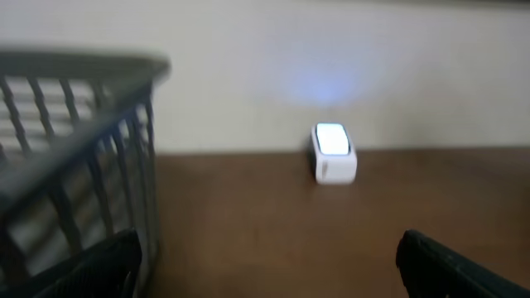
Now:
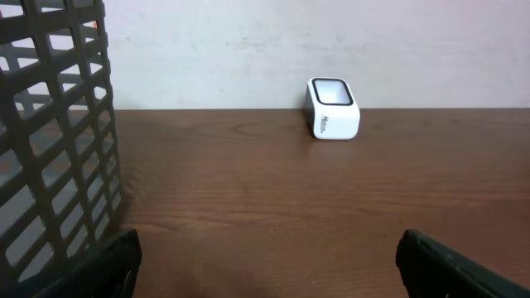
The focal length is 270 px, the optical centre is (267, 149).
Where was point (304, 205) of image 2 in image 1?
[305, 251]
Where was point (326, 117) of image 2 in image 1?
[327, 164]
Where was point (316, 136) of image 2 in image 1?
[318, 181]
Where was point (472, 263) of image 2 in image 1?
on the gripper
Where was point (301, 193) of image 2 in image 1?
[303, 239]
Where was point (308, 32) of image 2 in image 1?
[312, 85]
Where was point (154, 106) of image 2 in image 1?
[175, 149]
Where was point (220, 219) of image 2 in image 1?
[234, 265]
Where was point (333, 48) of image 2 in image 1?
[335, 97]
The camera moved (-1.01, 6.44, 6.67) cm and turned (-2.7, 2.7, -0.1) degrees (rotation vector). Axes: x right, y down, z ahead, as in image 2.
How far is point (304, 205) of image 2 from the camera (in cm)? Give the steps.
In image 1: (305, 251)
Lens distortion: small
With the camera's turn undone = (305, 251) rotated by (2.7, -2.7, 0.1) degrees = (291, 236)
Disparity in y = 236 − 205 = 31 px
Pixels from centre = 236 − 149 = 87 px
Depth = (focal length × move down − pixels from centre × move ahead) / disparity = (270 × 6.44 − 87 × 6.67) / 31 = (1738.8 − 580.29) / 31 = 1158.51 / 31 = 37.4 cm
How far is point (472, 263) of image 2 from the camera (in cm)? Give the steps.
In image 1: it moves with the camera, so can't triangulate
Depth by eye ≈ 6.7 cm
